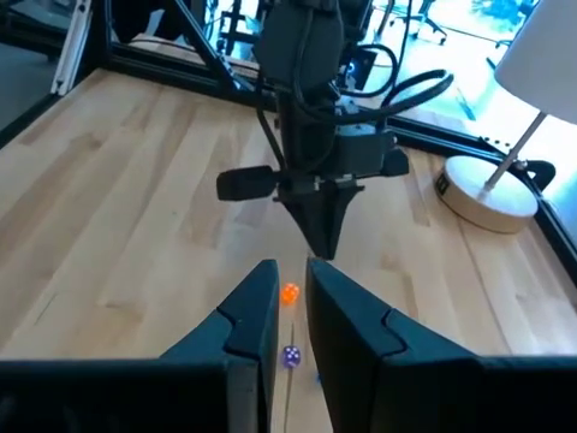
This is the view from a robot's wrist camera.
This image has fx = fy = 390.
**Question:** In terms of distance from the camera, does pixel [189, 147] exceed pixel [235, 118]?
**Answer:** No

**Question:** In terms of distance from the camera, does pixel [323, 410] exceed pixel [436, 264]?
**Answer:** No

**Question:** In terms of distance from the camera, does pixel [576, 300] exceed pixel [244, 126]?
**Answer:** No

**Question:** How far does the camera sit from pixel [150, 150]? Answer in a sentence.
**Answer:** The camera sees pixel [150, 150] at a depth of 502 mm.

